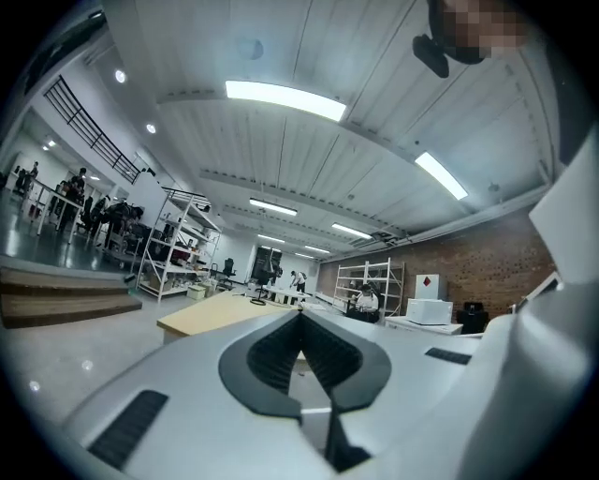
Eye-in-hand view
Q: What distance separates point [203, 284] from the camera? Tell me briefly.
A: Around 3.29 meters.
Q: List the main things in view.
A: A gripper with black fingers, a light wooden table, white shelving racks, white boxes, ceiling lights, a brick wall, wooden steps, railings and some people.
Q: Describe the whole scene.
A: A wide-angle camera looks over a pale gripper with black fingers into a large indoor workspace with a ribbed white ceiling and long bright lights. White shelving racks, tables and a few people are in the room, with a brick wall on the right. On the left, wooden steps lead to a raised area with a railing and more dark figures or equipment.
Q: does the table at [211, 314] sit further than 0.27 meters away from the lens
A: Yes
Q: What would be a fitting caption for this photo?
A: A fisheye view past a gripper's black fingers into a large, bright workshop.
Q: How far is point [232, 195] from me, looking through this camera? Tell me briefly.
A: I'd estimate 4.10 meters.
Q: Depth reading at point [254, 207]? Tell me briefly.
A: Around 4.65 meters.
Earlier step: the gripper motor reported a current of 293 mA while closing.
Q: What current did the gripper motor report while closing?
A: 293 mA
